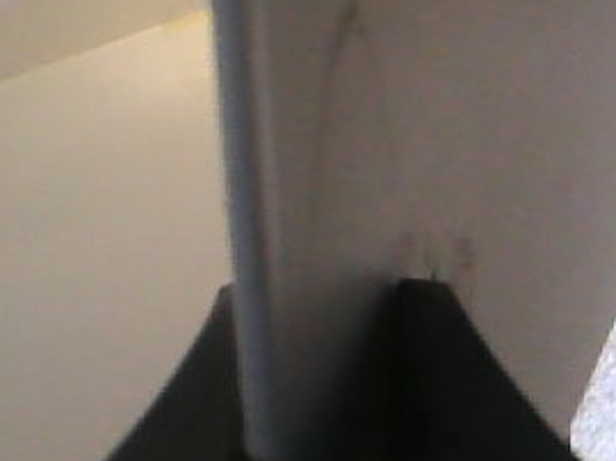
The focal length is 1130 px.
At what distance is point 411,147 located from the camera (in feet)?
0.34

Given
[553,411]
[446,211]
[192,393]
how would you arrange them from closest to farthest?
[192,393], [446,211], [553,411]

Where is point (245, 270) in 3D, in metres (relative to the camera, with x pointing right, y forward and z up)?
(-0.005, 0.087, -0.003)

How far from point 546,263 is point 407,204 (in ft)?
0.22

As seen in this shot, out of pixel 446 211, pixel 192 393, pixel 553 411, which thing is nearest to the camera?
pixel 192 393

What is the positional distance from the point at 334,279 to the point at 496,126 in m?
0.04

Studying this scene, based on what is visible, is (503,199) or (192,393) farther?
(503,199)

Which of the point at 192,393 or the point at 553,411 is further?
the point at 553,411

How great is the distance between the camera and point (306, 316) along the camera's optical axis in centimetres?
9.4

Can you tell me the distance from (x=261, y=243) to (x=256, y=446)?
1.8 cm

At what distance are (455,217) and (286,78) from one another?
0.155 ft

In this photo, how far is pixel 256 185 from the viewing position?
8.0cm

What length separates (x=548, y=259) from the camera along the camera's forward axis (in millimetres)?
170

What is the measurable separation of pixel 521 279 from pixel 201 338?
0.07 m

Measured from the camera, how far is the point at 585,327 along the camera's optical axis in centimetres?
29.9

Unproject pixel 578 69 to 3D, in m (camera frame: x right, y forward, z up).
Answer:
(0.035, 0.146, 0.021)

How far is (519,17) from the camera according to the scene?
4.60 inches

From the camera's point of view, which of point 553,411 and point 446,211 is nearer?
point 446,211

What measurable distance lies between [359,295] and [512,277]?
0.180 ft

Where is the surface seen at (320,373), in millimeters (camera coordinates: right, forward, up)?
(1, 96, -12)

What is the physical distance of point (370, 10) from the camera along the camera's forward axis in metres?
0.09

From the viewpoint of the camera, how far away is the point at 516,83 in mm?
125

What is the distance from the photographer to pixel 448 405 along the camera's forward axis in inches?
3.65
